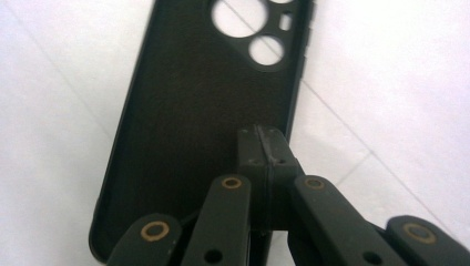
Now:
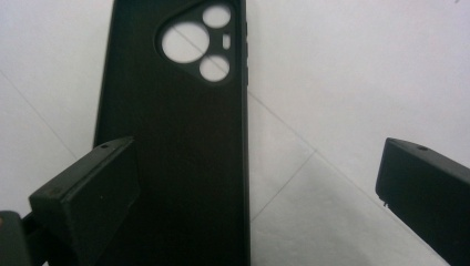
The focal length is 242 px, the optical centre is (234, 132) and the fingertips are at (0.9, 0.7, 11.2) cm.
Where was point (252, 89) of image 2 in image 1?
[306, 78]
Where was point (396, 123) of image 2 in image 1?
[466, 130]
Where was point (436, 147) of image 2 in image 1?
out of view
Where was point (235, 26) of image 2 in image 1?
[300, 5]
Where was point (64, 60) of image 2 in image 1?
[99, 26]
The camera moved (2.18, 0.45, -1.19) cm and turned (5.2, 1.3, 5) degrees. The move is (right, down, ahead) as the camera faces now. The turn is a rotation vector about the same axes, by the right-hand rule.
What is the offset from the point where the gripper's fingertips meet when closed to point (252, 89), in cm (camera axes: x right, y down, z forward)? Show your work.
Match in image 1: (306, 78)
Lens distortion: small
Without the rotation = (306, 78) rotated by (-5.2, -1.3, -5) degrees = (295, 95)
Shift in x = 295 - 252 = 43 px
Pixels from centre = 295 - 234 = 61 px
Depth = (focal length × move right - pixels from centre × move ahead) / shift = (242 × 2.18 - 61 × (-1.19)) / 43 = (527.56 - (-72.59)) / 43 = 600.15 / 43 = 14.0 cm
Right of the camera = (x - centre x) × depth / focal length = (252 - 234) × 14.0 / 242 = 1.0 cm
Down from the camera = (y - centre y) × depth / focal length = (89 - 132) × 14.0 / 242 = -2.5 cm
Offset = (right, down, depth) - fingertips = (1.0, -2.5, 14.0) - (0.9, 0.7, 11.2) = (0.1, -3.2, 2.8) cm
Between the fingers? no
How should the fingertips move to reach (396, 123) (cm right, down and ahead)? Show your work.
Match in image 1: (466, 130)
Lens distortion: small
Without the rotation = (466, 130) rotated by (-5.2, -1.3, -5) degrees = (456, 132)
Shift in x = 456 - 396 = 60 px
Pixels from centre = 456 - 234 = 222 px
Depth = (focal length × move right - pixels from centre × move ahead) / shift = (242 × 2.18 - 222 × (-1.19)) / 60 = (527.56 - (-264.18)) / 60 = 791.74 / 60 = 13.2 cm
Right of the camera = (x - centre x) × depth / focal length = (396 - 234) × 13.2 / 242 = 8.8 cm
Down from the camera = (y - centre y) × depth / focal length = (123 - 132) × 13.2 / 242 = -0.5 cm
Offset = (right, down, depth) - fingertips = (8.8, -0.5, 13.2) - (0.9, 0.7, 11.2) = (7.9, -1.2, 2.0) cm
Between the fingers? no
